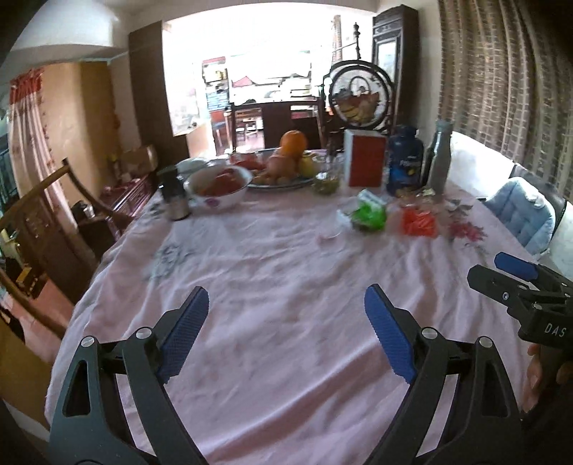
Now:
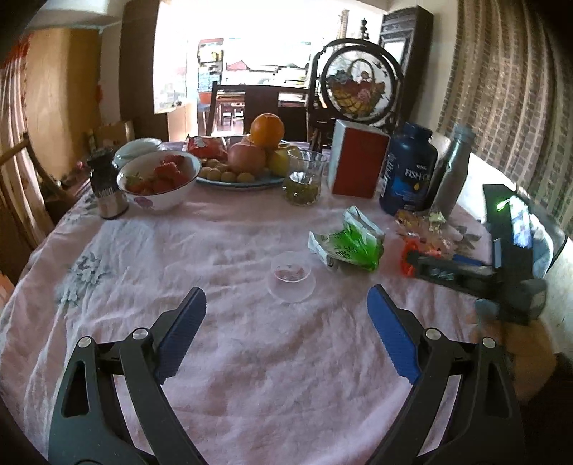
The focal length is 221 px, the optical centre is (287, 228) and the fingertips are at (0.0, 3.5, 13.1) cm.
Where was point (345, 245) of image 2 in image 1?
[361, 217]
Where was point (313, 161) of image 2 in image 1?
[332, 163]
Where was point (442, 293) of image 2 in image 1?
[438, 245]
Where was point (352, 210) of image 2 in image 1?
[364, 191]
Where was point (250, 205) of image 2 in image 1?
[291, 199]
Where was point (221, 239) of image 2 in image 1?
[275, 222]
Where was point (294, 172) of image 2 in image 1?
[319, 173]
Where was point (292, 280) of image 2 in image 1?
[329, 240]
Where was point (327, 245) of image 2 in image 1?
[349, 217]
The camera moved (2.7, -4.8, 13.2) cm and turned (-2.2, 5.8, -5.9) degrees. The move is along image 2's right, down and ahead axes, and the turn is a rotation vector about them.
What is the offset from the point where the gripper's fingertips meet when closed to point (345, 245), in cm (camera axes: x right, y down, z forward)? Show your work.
In image 1: (361, 217)
Lens distortion: small
Corrected for the turn = (361, 217) rotated by (2.2, -5.8, 5.9) degrees = (338, 215)
Parallax in y = 215 - 245 = -30 px
Pixels from centre = 215 - 228 = -13 px
Depth = (focal length * move down - pixels from centre * move ahead) / parallax = (221 * (-4.8) - (-13) * 13.2) / (-30) = (-1060.8 - (-171.6)) / (-30) = -889.2 / (-30) = 29.6 cm
Right of the camera ≈ 8.0 cm
Down from the camera ≈ 2.3 cm
Offset = (right, down, depth) - fingertips = (8.0, 2.3, 29.6) - (0.0, 3.5, 13.1) = (8.0, -1.2, 16.5) cm
Is that point where the fingertips would close? no
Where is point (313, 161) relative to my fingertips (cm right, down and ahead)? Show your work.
In image 1: (332, 163)
Lens distortion: small
Corrected for the turn = (332, 163) rotated by (2.2, -5.8, 5.9) degrees = (316, 159)
Parallax in x = 316 - 313 = 3 px, too small to triangulate
Estimated depth ≈ 34.2 cm
Right of the camera ≈ 4.3 cm
Down from the camera ≈ -10.8 cm
Offset = (right, down, depth) - fingertips = (4.3, -10.8, 34.2) - (0.0, 3.5, 13.1) = (4.3, -14.3, 21.1) cm
Is that point where the fingertips would close? no
